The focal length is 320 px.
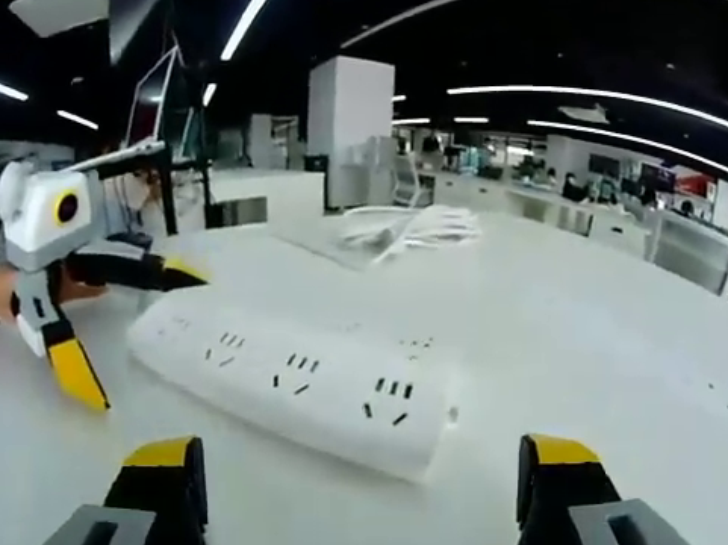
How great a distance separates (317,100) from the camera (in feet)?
15.702

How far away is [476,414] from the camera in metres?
0.164

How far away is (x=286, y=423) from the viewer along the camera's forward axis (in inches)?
4.95

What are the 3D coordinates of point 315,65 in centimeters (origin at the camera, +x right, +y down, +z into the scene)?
(-81.3, -362.3, 471.3)

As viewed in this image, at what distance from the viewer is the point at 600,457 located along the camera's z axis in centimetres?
12.1

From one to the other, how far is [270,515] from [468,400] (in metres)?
0.130

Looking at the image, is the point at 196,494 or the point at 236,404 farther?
the point at 236,404

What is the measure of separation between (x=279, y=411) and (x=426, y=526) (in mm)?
82

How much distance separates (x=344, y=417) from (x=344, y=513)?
0.143ft

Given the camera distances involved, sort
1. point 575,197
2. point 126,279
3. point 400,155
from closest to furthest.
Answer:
point 126,279, point 575,197, point 400,155

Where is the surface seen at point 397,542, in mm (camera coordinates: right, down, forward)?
(14, 105, 93)

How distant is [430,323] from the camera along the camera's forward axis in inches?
10.39

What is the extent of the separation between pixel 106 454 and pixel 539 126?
250.48 inches

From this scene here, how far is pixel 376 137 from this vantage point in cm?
406.3

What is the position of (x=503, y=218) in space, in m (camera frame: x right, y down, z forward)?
(0.383, -0.155, 0.825)

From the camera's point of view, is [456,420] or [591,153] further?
[591,153]

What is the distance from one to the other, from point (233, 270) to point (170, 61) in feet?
2.020

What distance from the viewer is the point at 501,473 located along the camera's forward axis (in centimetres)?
12.3

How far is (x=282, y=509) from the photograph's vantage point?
10.5 cm

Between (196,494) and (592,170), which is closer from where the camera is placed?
(196,494)

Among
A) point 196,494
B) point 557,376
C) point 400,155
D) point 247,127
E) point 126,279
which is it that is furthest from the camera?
point 247,127

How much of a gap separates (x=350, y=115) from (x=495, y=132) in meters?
2.602

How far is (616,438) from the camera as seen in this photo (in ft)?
0.432
